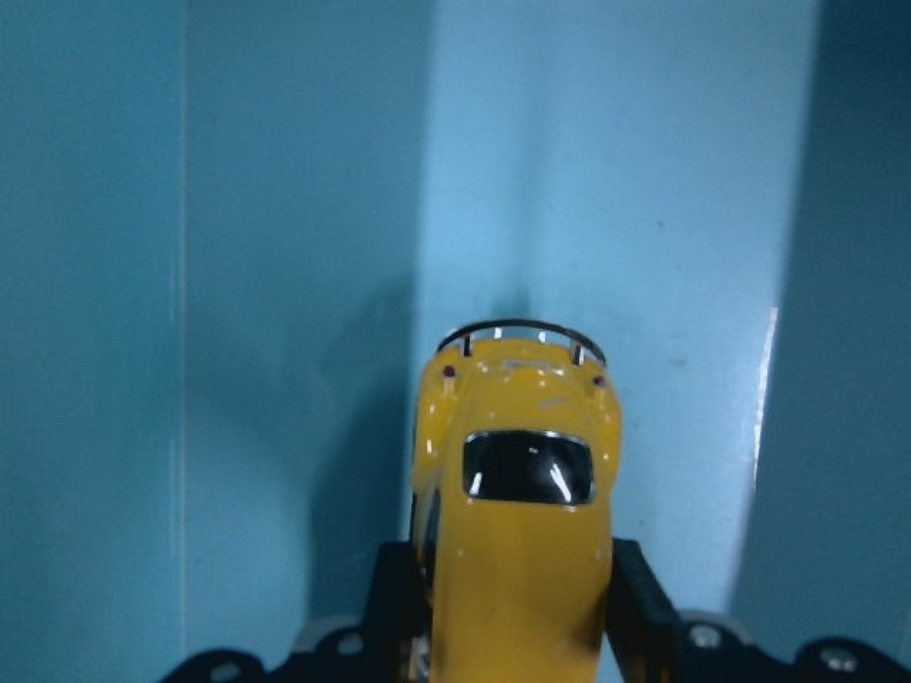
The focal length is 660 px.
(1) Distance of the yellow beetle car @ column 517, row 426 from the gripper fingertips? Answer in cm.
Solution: Distance is 4.9 centimeters.
